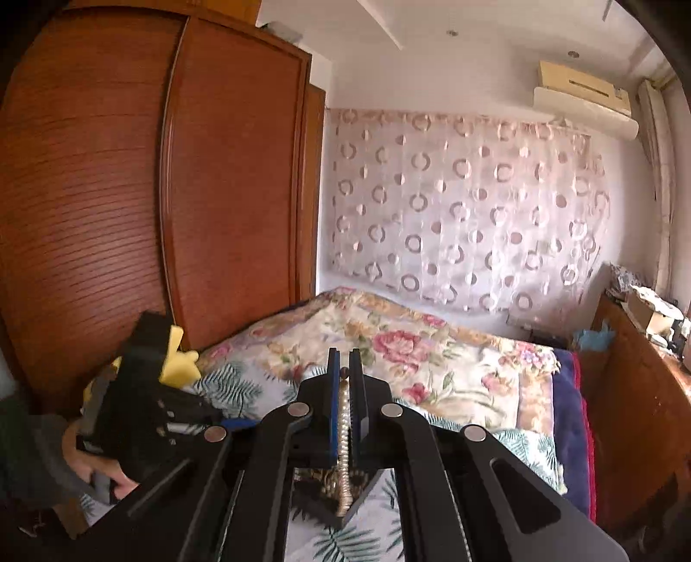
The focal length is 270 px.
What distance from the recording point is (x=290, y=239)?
4.464 feet

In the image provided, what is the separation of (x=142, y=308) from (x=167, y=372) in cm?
32.7

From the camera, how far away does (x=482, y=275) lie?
1.79m

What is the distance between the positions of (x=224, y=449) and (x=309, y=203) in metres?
2.25

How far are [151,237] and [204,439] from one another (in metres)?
0.95

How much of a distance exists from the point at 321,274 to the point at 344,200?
733mm

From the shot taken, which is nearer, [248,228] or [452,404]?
[452,404]

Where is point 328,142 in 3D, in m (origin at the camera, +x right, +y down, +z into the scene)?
(-0.139, -1.321, 2.093)

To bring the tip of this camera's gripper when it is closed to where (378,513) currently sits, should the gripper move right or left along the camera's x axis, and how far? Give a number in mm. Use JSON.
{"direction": "right", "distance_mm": 42}

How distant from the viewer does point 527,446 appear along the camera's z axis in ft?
1.82

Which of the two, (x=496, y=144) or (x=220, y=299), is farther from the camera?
(x=496, y=144)

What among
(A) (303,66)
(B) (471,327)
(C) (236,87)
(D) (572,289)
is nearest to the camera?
(C) (236,87)

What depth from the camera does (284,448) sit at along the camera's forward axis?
0.06m

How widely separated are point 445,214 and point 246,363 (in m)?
1.75

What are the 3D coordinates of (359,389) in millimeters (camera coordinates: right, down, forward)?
(6, 35, 92)

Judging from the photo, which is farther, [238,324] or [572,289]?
[572,289]

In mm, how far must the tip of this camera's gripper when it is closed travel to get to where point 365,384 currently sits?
34

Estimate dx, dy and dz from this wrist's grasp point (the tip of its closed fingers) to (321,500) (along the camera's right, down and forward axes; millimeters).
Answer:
(-28, 211, 114)

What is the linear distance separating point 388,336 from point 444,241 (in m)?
1.02

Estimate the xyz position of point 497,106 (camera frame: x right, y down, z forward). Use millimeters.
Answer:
(1107, -1333, 1338)

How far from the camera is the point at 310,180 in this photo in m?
2.09

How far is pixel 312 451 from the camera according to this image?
6.6 cm

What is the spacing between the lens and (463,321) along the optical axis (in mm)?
1957

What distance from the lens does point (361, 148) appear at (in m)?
1.97

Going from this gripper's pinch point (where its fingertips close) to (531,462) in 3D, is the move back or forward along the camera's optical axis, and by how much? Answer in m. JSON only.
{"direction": "forward", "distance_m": 0.372}

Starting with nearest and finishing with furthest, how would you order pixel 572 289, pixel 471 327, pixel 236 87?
pixel 236 87, pixel 572 289, pixel 471 327

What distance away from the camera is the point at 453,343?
116.9 centimetres
